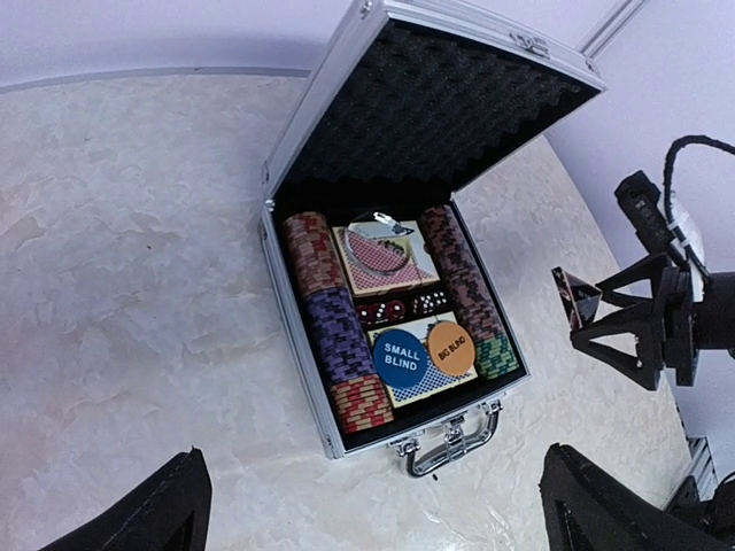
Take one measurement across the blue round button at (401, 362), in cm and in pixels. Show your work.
Physical size ≈ 4.7 cm
Edges: (401, 330), (401, 387)
Size in the image = 387 - 330 = 57 px
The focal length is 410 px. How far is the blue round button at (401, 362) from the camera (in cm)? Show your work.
Depth = focal length × physical size / size in the image = 410 × 4.7 / 57 = 33.8 cm
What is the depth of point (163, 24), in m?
0.35
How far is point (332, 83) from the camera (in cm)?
19.9
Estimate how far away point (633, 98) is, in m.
0.57
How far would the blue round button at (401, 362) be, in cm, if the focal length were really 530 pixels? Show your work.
Depth = focal length × physical size / size in the image = 530 × 4.7 / 57 = 43.7 cm
